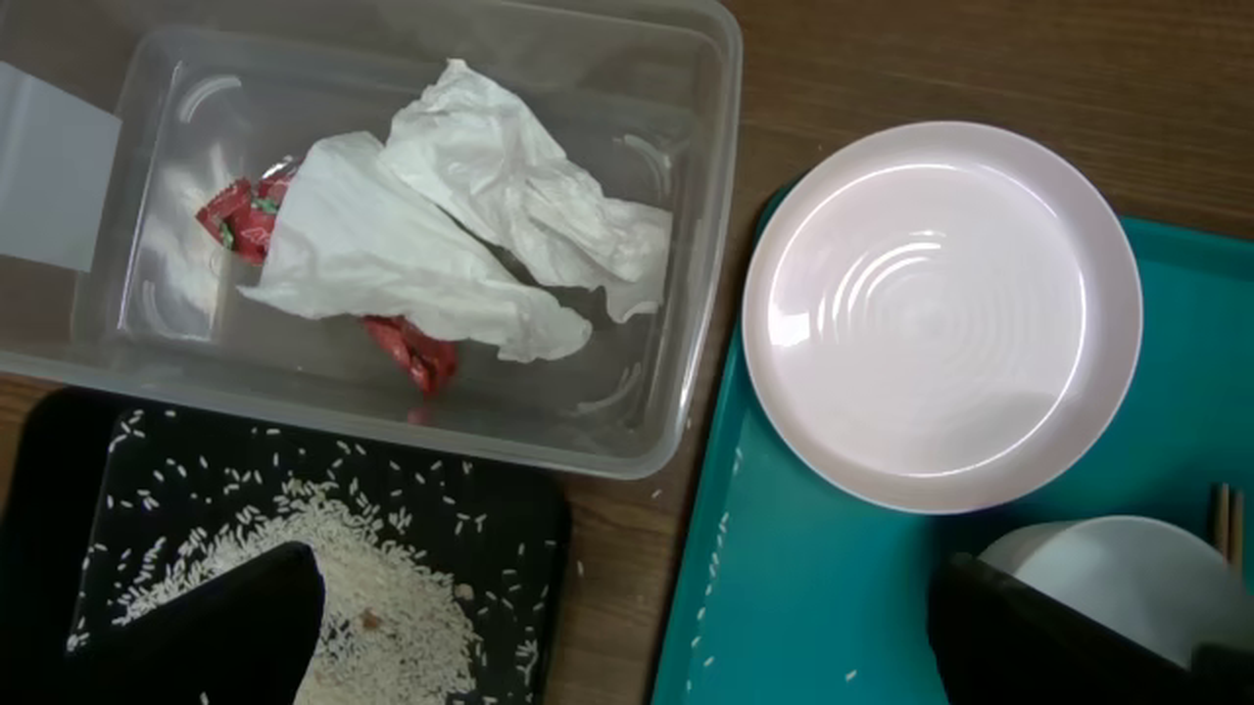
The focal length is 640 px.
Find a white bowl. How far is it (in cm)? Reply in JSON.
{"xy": [943, 292], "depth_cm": 32.3}
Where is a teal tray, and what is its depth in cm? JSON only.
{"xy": [804, 619], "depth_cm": 32.2}
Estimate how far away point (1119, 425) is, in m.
0.32
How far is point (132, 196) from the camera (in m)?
0.34
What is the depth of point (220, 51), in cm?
34.5
